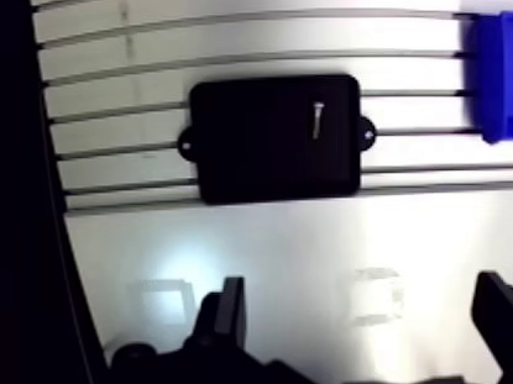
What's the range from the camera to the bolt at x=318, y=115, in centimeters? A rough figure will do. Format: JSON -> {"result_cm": 55}
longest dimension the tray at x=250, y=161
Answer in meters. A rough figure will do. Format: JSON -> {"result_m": 0.24}
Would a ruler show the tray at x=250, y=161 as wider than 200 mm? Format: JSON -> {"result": false}
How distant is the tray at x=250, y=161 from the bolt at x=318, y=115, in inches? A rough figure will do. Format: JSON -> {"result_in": 4}
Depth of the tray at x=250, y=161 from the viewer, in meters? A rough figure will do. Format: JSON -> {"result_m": 0.57}
